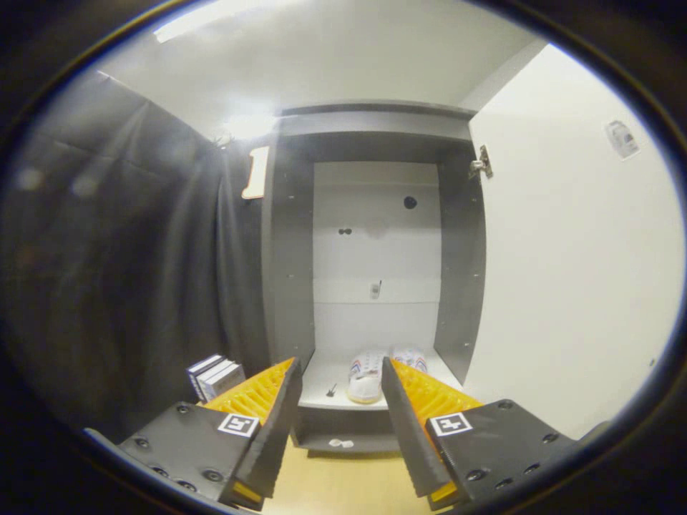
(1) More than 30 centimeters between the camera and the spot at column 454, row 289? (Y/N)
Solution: Y
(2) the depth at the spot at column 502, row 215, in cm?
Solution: 28.2
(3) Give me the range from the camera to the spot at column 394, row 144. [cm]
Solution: 43.5
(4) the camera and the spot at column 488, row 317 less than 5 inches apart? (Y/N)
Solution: N
